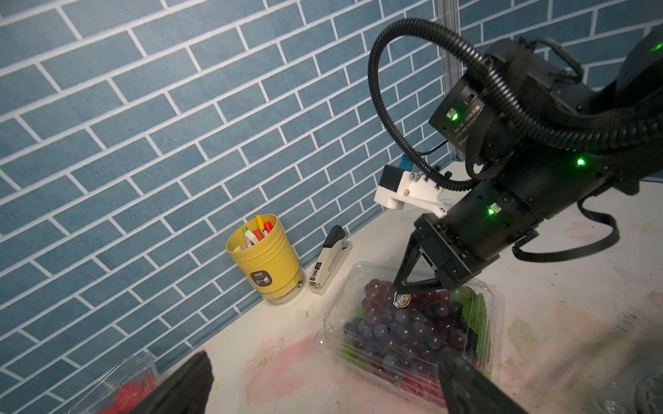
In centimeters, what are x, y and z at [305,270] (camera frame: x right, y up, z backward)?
(-4.4, -10.9, -55.7)

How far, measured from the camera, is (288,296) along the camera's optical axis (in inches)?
19.25

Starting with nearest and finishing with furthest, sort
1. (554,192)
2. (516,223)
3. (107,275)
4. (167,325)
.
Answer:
(554,192) < (516,223) < (107,275) < (167,325)

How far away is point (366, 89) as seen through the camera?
0.55 meters

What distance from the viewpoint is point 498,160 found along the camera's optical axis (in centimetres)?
16.7

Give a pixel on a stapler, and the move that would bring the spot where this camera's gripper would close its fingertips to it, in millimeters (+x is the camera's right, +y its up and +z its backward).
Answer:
[330, 259], offset (13, -28, -409)

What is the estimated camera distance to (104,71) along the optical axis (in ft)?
1.17

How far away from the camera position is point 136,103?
383 mm

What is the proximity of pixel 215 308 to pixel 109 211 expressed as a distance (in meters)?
0.27

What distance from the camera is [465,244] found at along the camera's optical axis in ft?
0.68

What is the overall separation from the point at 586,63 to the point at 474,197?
1.661 ft

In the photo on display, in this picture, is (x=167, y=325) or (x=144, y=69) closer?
(x=144, y=69)

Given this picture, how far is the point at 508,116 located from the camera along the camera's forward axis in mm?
146

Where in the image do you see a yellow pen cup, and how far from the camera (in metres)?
[263,258], 0.434 metres

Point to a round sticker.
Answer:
(401, 299)

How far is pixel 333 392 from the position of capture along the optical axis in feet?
1.07

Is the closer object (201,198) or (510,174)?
(510,174)

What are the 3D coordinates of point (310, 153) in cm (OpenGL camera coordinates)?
(-3.2, 14.8, -53.4)

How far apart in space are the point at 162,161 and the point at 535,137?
509mm

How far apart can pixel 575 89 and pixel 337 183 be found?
0.46 meters
